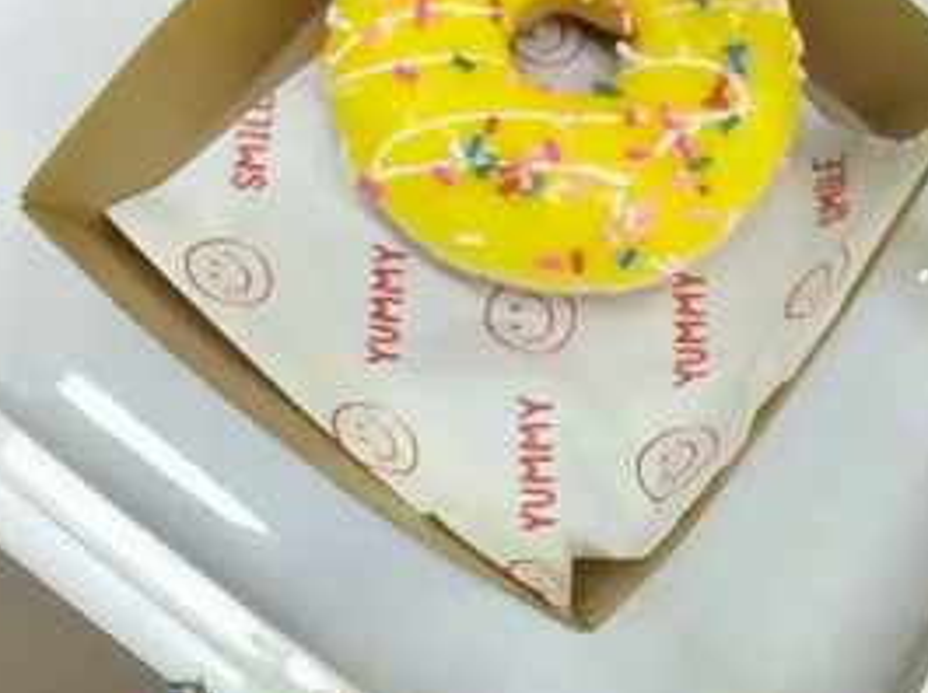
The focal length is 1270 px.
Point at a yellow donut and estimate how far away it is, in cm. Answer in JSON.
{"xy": [569, 194], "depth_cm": 22.4}
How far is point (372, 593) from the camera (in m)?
0.242
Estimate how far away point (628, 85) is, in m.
0.233
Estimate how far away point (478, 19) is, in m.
0.231
